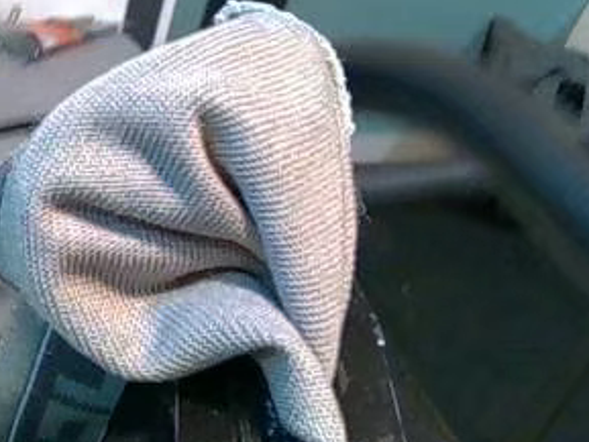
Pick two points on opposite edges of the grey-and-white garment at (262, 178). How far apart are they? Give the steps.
Actual size: about 3.4 cm
Opposite edges: (133, 379), (338, 63)
Size in the image = sqrt((338 - 133)^2 + (379 - 63)^2) = 377 px
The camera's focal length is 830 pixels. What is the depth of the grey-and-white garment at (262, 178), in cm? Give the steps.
Distance from the camera = focal length * actual size / size in the image = 830 * 3.4 / 377 = 7.5 cm
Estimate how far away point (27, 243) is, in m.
0.074
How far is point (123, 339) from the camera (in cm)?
7.4
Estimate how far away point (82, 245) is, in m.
0.073
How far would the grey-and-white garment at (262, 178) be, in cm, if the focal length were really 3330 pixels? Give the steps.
Distance from the camera = focal length * actual size / size in the image = 3330 * 3.4 / 377 = 30.0 cm
